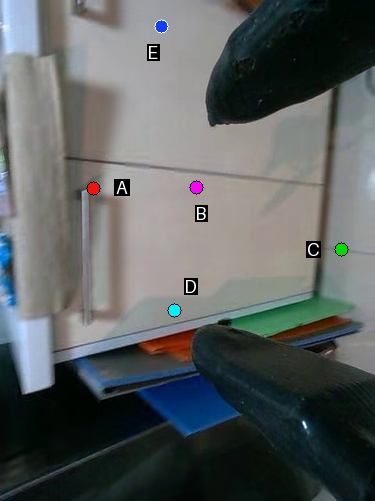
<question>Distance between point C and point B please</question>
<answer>0.508 meters</answer>
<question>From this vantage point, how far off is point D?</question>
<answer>0.562 meters</answer>
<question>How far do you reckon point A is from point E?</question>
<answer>0.268 meters</answer>
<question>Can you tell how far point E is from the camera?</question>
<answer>0.475 meters</answer>
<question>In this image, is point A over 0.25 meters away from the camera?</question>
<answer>yes</answer>
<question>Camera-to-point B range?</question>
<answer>0.557 meters</answer>
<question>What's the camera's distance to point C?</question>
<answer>0.849 meters</answer>
